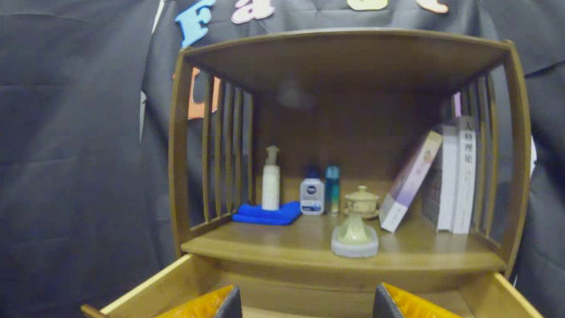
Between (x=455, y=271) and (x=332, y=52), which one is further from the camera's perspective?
(x=332, y=52)

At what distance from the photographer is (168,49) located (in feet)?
3.966

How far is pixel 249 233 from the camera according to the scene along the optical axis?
494mm

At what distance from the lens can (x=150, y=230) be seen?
4.021 ft

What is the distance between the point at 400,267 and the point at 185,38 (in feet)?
4.796

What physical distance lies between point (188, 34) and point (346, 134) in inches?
44.07

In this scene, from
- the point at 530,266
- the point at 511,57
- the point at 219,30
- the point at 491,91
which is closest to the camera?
the point at 511,57

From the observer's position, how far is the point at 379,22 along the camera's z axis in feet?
3.254

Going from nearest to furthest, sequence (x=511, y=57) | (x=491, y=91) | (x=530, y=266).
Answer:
(x=511, y=57), (x=491, y=91), (x=530, y=266)

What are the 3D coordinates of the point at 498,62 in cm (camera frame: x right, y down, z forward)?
(36.3, -21.3, 31.4)

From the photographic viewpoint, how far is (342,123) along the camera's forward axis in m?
0.668

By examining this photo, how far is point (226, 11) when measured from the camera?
1.171m

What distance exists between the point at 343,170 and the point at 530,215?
74.7cm

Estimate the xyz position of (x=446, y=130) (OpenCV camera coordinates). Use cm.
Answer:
(31.7, -7.3, 44.8)

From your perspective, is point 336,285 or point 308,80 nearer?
point 336,285

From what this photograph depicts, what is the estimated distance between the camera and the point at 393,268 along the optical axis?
30.4cm

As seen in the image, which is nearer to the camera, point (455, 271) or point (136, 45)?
point (455, 271)

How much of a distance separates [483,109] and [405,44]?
0.222 meters

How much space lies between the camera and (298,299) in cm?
41.4

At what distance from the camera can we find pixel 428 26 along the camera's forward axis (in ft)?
3.026

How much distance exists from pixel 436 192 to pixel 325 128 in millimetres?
332

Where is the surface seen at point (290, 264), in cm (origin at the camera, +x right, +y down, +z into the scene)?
(0.9, 17.1, 34.9)

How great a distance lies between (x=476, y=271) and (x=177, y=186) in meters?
0.491
